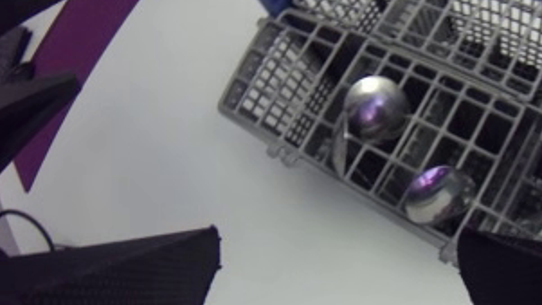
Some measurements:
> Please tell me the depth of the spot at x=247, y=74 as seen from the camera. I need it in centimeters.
23.7 centimeters
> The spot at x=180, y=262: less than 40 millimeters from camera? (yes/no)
No
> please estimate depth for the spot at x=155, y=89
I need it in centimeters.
46.1 centimeters
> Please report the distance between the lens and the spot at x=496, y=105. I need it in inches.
6.4 inches
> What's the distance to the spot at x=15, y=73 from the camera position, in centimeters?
65.0 centimeters
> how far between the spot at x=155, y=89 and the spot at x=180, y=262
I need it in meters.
0.405 meters
